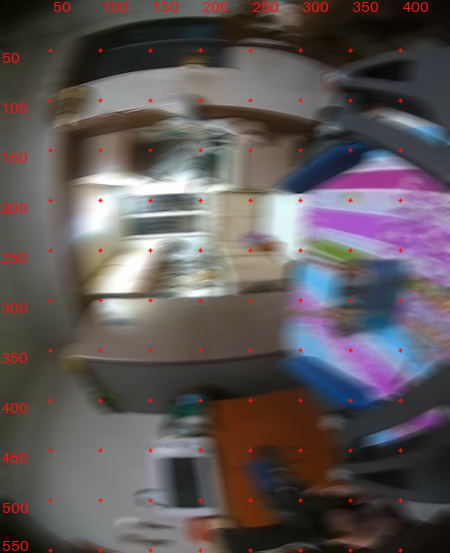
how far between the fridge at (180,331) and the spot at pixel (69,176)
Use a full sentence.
Measured in 3D, the distance from the fridge at (180,331) to the spot at pixel (69,176) is 1414 millimetres.

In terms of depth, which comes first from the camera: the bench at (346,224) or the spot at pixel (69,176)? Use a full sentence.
Depth-wise, of the bench at (346,224) and the spot at pixel (69,176), the nearer is the bench at (346,224).

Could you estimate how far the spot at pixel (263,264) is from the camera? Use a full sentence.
The estimated depth of the spot at pixel (263,264) from the camera is 2305 millimetres.

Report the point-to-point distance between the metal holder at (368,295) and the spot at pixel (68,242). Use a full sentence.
From the metal holder at (368,295) to the spot at pixel (68,242) it is 1742 millimetres.

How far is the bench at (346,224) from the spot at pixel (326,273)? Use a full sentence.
The distance separating the bench at (346,224) and the spot at pixel (326,273) is roughly 171 millimetres.

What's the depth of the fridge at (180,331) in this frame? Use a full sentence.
The camera sees the fridge at (180,331) at a depth of 1109 millimetres.

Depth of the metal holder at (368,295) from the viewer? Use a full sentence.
The metal holder at (368,295) lies at roughly 287 millimetres from the camera.

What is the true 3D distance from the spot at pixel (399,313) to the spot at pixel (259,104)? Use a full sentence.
The segment joining the spot at pixel (399,313) and the spot at pixel (259,104) has a length of 1468 millimetres.

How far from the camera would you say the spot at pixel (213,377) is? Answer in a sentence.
The distance from the camera to the spot at pixel (213,377) comes out to 1025 millimetres.

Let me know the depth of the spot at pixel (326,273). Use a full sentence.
Measured from the camera, the spot at pixel (326,273) is 602 millimetres away.

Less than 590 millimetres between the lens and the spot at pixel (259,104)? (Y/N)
N

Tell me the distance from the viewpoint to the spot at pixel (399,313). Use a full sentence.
From where the picture was taken, the spot at pixel (399,313) is about 329 millimetres away.

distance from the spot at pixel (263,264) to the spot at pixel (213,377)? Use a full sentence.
Measured in 3D, the distance from the spot at pixel (263,264) to the spot at pixel (213,377) is 1505 millimetres.

